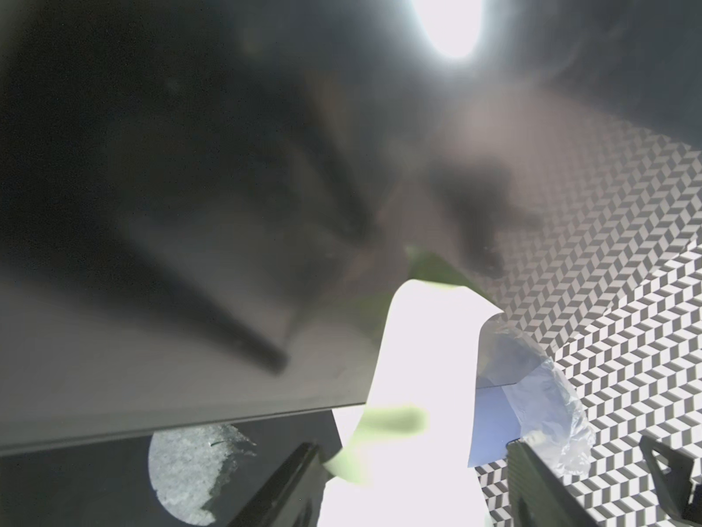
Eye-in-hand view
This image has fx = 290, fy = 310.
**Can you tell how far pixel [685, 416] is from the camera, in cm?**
It's 50.4 centimeters away.

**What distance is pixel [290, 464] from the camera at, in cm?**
About 7.7 centimeters.

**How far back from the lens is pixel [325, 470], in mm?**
It's about 87 millimeters away.

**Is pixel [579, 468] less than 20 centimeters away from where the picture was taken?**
no

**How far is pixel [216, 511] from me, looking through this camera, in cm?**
I'd say 24.5 centimeters.

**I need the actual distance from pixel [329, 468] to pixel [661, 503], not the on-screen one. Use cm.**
I'd say 44.6 centimeters.

